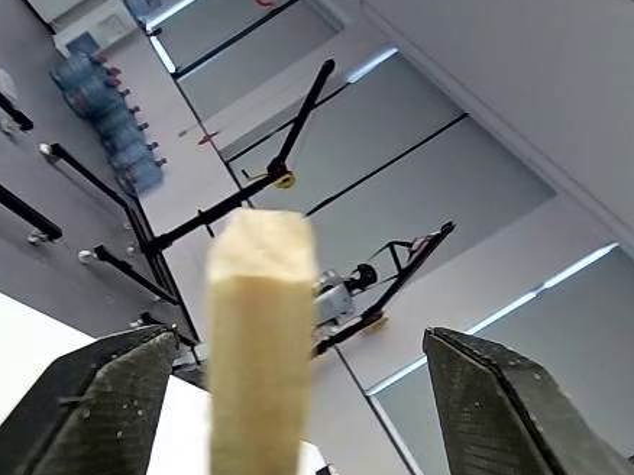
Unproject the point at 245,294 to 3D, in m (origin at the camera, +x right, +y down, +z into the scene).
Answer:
(-0.014, 0.011, 0.084)

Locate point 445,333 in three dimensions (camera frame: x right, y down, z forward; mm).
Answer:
(27, 20, 90)

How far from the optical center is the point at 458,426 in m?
0.077

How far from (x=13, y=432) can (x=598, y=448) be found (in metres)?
0.075

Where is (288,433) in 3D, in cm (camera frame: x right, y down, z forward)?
(-0.6, 4.0, 8.5)

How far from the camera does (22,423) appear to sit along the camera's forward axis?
0.054 m

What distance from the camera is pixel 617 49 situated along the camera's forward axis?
2.104 meters

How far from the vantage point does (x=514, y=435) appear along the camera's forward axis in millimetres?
58

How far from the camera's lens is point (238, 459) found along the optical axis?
0.084 m

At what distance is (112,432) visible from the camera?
0.065 metres

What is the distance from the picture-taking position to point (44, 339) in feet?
1.482

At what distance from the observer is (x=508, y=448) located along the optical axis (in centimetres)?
5.9

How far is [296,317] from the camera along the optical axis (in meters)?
0.086
